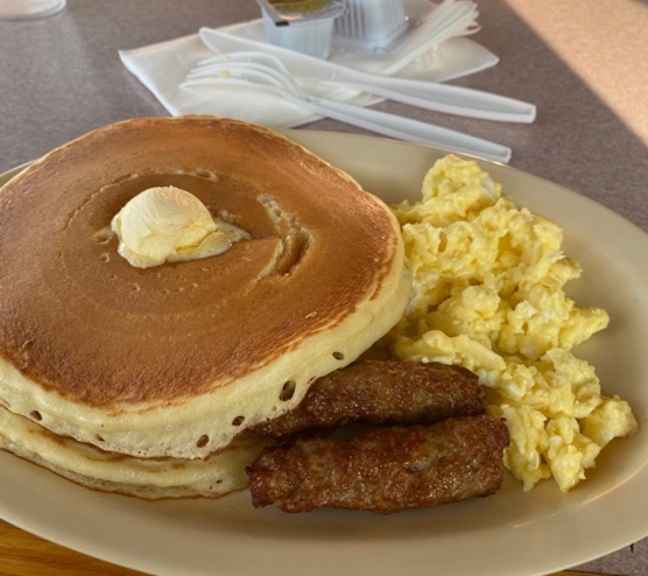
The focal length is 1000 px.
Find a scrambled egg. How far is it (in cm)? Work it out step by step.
Position in the image: (505, 320)
Opposite edges: (429, 172), (584, 475)
Size in the image = sqrt((584 - 429)**2 + (475 - 172)**2) = 340 px
Physical size ~ 13.0 cm
Depth = focal length * physical size / size in the image = 1000 * 13.0 / 340 = 38.2 cm
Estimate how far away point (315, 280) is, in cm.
35.5
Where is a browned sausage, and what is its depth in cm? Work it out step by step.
Position in the image: (384, 467)
Opposite edges: (253, 483), (501, 453)
Size in the image = sqrt((501 - 253)**2 + (483 - 453)**2) = 250 px
Physical size ~ 8.3 cm
Depth = focal length * physical size / size in the image = 1000 * 8.3 / 250 = 33.2 cm
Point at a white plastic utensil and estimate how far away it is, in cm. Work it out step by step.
Position in the image: (386, 89)
Opposite edges: (201, 62), (534, 113)
Size in the image = sqrt((534 - 201)**2 + (113 - 62)**2) = 337 px
Physical size ~ 18.0 cm
Depth = focal length * physical size / size in the image = 1000 * 18.0 / 337 = 53.4 cm
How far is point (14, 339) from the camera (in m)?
0.332
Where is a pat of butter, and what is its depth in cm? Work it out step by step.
Position in the image: (169, 228)
Opposite edges: (111, 225), (248, 235)
Size in the image = sqrt((248 - 111)**2 + (235 - 225)**2) = 137 px
Physical size ~ 4.9 cm
Depth = focal length * physical size / size in the image = 1000 * 4.9 / 137 = 35.8 cm
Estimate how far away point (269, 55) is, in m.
0.517
